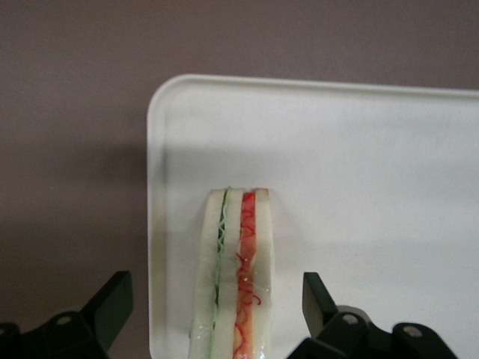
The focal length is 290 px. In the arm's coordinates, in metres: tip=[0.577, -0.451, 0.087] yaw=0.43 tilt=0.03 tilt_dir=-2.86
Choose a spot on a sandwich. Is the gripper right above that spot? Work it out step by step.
Sandwich: pixel (233, 277)
Spot straight below the gripper: (223, 257)
Gap right in the image ≈ 0.007 m
Gap up in the image ≈ -0.010 m
Image right, in the arm's axes = (cos(yaw), sin(yaw)) = (cos(0.43), sin(0.43)) = (0.909, 0.417)
Image up, in the arm's axes = (-sin(yaw), cos(yaw)) = (-0.417, 0.909)
Move = gap right × image right + gap up × image up = 0.007 × (0.909, 0.417) + (-0.010) × (-0.417, 0.909) = (0.011, -0.006) m
Goal = tip + move = (0.577, -0.451) + (0.011, -0.006) = (0.588, -0.457) m
Length of the move = √(0.011² + (-0.006)²) = 0.013 m
Lined up (within 0.02 m)? 0.013 < 0.02, so yes
